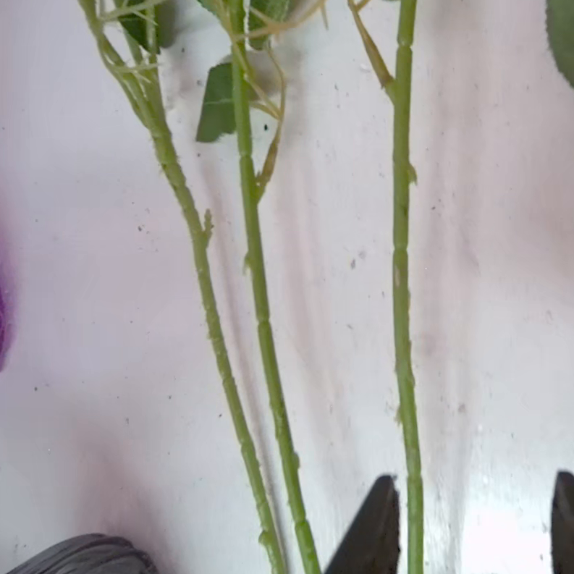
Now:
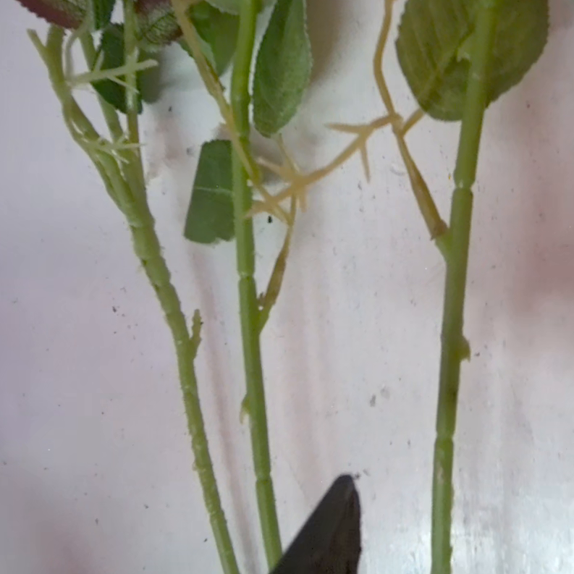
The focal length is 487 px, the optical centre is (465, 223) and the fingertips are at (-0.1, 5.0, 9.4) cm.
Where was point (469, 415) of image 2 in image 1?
[428, 261]
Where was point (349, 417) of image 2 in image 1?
[335, 282]
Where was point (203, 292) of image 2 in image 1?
[213, 196]
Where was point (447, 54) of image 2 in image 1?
out of view
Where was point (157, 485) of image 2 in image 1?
[178, 376]
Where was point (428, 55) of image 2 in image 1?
out of view
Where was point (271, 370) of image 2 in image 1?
[270, 250]
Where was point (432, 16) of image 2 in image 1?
out of view
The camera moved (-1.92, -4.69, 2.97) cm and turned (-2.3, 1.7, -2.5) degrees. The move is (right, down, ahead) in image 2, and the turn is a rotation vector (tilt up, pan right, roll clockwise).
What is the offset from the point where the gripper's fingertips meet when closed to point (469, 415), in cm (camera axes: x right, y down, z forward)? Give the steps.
In image 1: (428, 261)
Lens distortion: small
Without the rotation = (428, 261) rotated by (2.3, -1.7, 2.5) degrees = (412, 239)
Parallax in y = 239 - 415 = -176 px
Pixels from centre = 239 - 223 = 16 px
Depth = (focal length * move down - pixels from centre * move ahead) / parallax = (487 * (-4.69) - 16 * 2.97) / (-176) = (-2284.03 - 47.52) / (-176) = -2331.55 / (-176) = 13.2 cm
Right of the camera ≈ 0.1 cm
Down from the camera ≈ 4.9 cm
From the fingertips = (right, down, depth) - fingertips = (0.1, 4.9, 13.2) - (-0.1, 5.0, 9.4) = (0.2, -0.1, 3.8) cm
Between the fingers? no
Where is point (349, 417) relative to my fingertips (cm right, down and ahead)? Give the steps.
In image 1: (335, 282)
Lens distortion: small
Without the rotation = (335, 282) rotated by (2.3, -1.7, 2.5) degrees = (318, 257)
Parallax in y = 257 - 417 = -160 px
Pixels from centre = 257 - 223 = 34 px
Depth = (focal length * move down - pixels from centre * move ahead) / parallax = (487 * (-4.69) - 34 * 2.97) / (-160) = (-2284.03 - 100.98) / (-160) = -2385.01 / (-160) = 14.9 cm
Right of the camera ≈ -3.5 cm
Down from the camera ≈ 5.5 cm
From the fingertips = (right, down, depth) - fingertips = (-3.5, 5.5, 14.9) - (-0.1, 5.0, 9.4) = (-3.4, 0.5, 5.5) cm
Between the fingers? no
